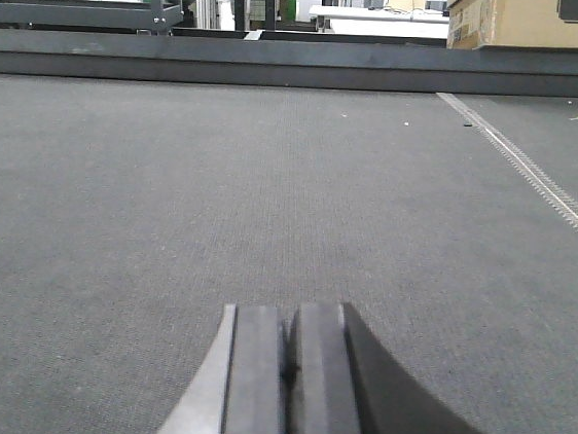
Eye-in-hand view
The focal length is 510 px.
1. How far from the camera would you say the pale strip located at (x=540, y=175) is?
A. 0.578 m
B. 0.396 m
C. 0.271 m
A.
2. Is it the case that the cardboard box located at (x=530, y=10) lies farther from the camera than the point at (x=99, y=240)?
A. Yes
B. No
A.
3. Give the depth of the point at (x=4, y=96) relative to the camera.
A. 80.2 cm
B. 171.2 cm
A.
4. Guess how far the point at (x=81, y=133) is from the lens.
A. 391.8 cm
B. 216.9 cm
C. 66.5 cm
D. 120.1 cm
C.
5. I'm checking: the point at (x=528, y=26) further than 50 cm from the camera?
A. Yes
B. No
A.
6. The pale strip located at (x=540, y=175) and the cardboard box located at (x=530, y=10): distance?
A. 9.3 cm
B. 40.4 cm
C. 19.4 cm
B.
